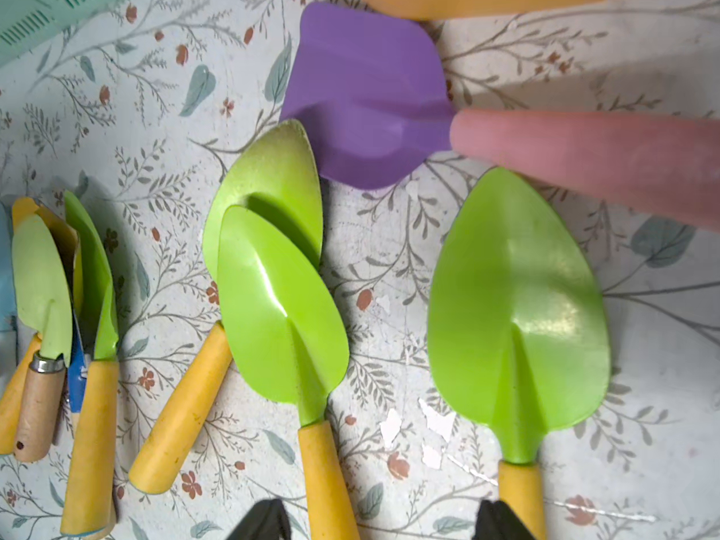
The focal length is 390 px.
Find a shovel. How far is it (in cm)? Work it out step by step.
Position in the image: (517, 320)
Endpoints: (444, 400), (603, 308)
Apparent size = sqrt((603 - 444)**2 + (400 - 308)**2) = 184 px
Real size ~ 7.5 cm
Depth = focal length * real size / apparent size = 390 * 7.5 / 184 = 15.9 cm
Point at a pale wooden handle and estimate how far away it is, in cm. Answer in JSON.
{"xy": [43, 390], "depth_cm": 29.2}
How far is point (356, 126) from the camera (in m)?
0.189
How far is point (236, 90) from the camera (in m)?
0.222
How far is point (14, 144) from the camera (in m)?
0.320
